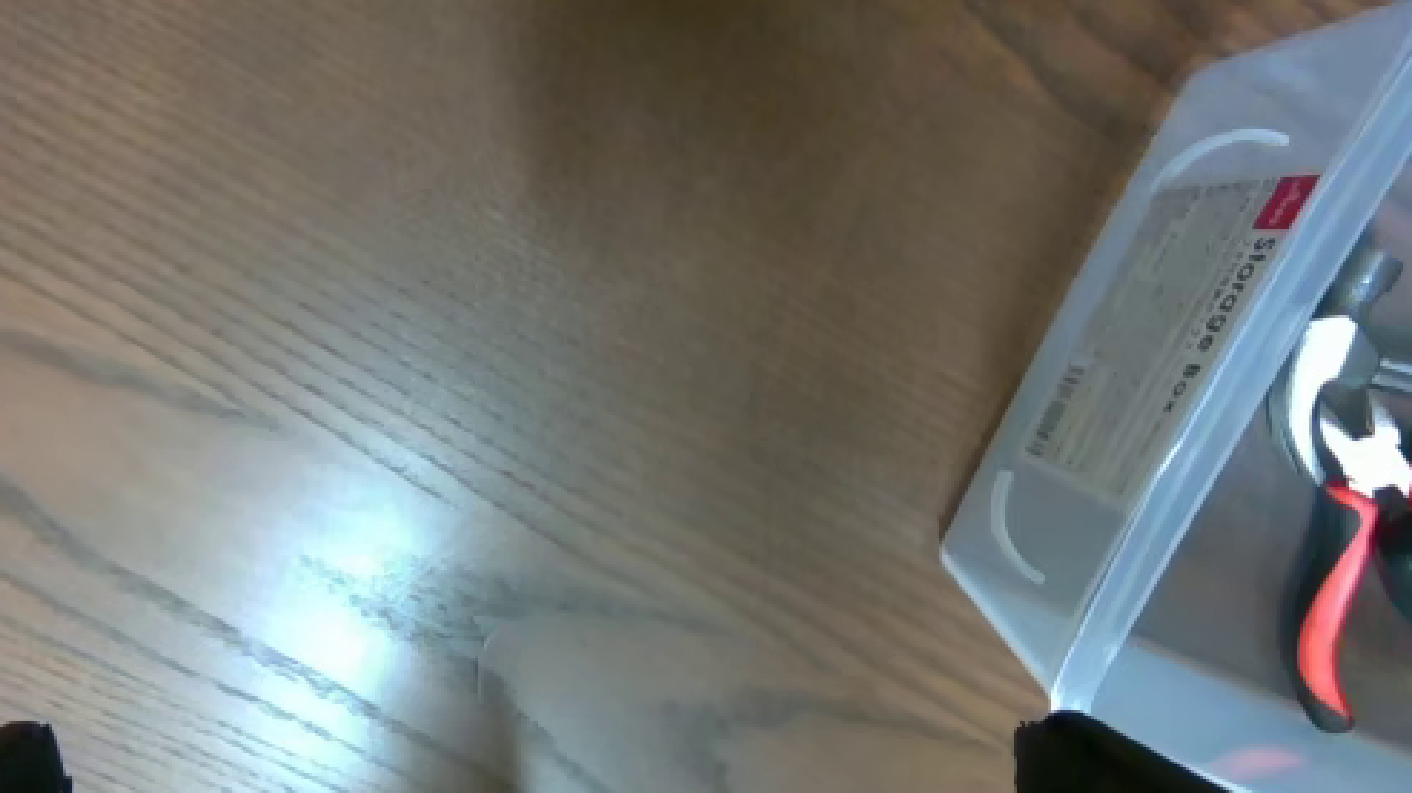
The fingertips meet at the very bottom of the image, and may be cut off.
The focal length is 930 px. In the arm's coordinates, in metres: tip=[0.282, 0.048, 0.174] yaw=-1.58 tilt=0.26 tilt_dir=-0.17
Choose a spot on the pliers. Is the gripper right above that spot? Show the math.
Pliers: pixel (1384, 516)
Where the gripper would land: (544, 419)
Offset right in the image ≈ 0.256 m
Offset up in the image ≈ -0.027 m
Image right, in the arm's axes = (cos(yaw), sin(yaw)) = (cos(-1.58), sin(-1.58)) = (-0.009, -1.000)
Image up, in the arm's axes = (-sin(yaw), cos(yaw)) = (1.000, -0.009)
Move = offset right × image right + offset up × image up = 0.256 × (-0.009, -1.000) + (-0.027) × (1.000, -0.009) = (-0.029, -0.256) m
Goal = tip + move = (0.282, 0.048) + (-0.029, -0.256) = (0.253, -0.208) m
Distance to move = √((-0.029)² + (-0.256)²) = 0.258 m
Lined up (within 0.02 m)? 0.258 ≥ 0.02, so no
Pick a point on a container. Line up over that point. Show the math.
Container: pixel (1124, 539)
Where the gripper would land: (544, 419)
Offset right in the image ≈ 0.119 m
Offset up in the image ≈ -0.007 m
Image right, in the arm's axes = (cos(yaw), sin(yaw)) = (cos(-1.58), sin(-1.58)) = (-0.009, -1.000)
Image up, in the arm's axes = (-sin(yaw), cos(yaw)) = (1.000, -0.009)
Move = offset right × image right + offset up × image up = 0.119 × (-0.009, -1.000) + (-0.007) × (1.000, -0.009) = (-0.008, -0.119) m
Goal = tip + move = (0.282, 0.048) + (-0.008, -0.119) = (0.274, -0.071) m
Distance to move = √((-0.008)² + (-0.119)²) = 0.119 m
Lined up before the move (within 0.02 m)? 0.119 ≥ 0.02, so no
